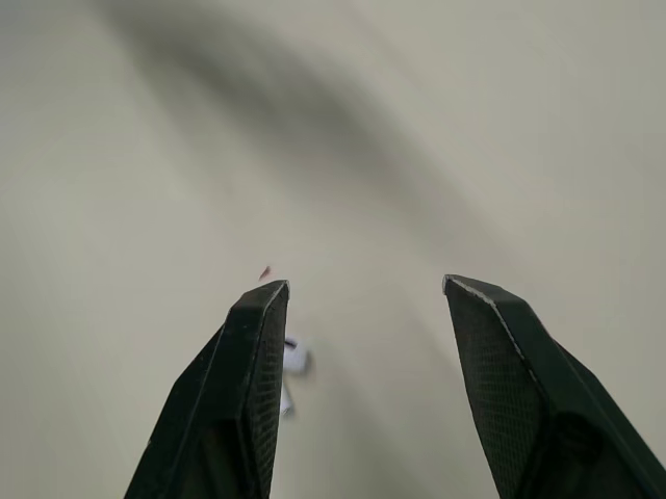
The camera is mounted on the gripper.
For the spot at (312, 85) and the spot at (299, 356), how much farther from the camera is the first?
It's 7.6 cm farther away.
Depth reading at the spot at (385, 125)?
The depth is 22.8 cm.
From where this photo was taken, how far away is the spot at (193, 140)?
Its depth is about 20.6 cm.
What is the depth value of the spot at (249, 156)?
That's 20.7 cm.
